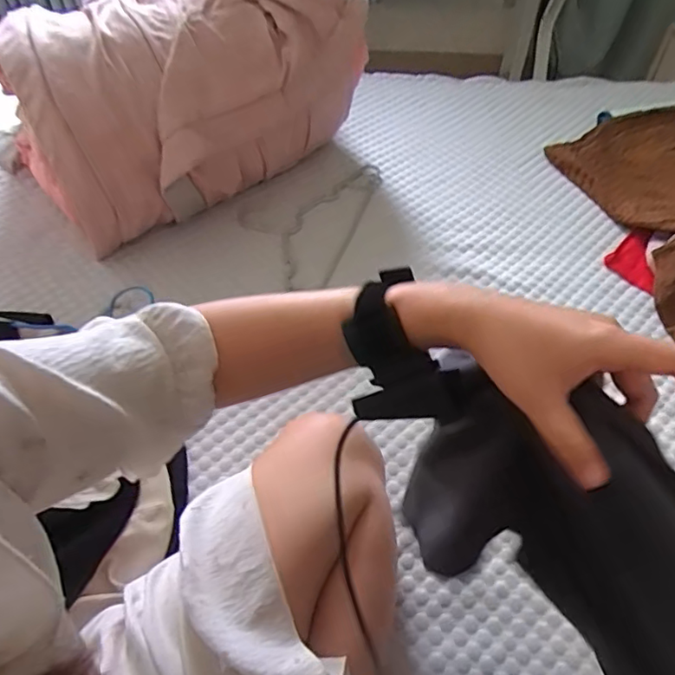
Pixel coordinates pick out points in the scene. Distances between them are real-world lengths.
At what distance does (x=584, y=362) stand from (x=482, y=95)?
3.509 feet

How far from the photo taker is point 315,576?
51.1cm

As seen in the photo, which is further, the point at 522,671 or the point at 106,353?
the point at 522,671

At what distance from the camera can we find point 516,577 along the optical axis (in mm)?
594

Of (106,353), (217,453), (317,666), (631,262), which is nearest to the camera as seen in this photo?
(106,353)

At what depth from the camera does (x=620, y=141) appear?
1042mm

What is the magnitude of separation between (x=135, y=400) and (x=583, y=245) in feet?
2.561

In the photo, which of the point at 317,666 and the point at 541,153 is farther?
the point at 541,153

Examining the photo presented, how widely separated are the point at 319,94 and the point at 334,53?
72 millimetres

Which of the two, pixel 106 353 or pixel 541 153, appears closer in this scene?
pixel 106 353

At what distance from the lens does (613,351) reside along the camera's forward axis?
28.4cm

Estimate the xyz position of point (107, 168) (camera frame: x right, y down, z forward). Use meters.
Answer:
(-0.321, -0.237, 0.812)

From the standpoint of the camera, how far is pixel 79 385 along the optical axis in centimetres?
30.7

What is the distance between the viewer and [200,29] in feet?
2.662

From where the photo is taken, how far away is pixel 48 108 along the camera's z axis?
2.568 ft

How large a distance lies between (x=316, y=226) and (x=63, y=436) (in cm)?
69.5

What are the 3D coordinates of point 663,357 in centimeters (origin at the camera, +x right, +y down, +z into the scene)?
(16.4, 1.0, 27.5)

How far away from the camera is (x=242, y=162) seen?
0.929 metres

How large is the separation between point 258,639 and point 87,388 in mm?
280

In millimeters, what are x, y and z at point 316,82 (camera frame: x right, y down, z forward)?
(-33, -420, 930)

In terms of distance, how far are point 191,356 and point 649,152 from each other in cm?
98.8

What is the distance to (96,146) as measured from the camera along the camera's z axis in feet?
2.620

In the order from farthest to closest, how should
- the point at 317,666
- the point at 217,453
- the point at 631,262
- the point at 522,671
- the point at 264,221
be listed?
the point at 264,221 → the point at 631,262 → the point at 217,453 → the point at 522,671 → the point at 317,666
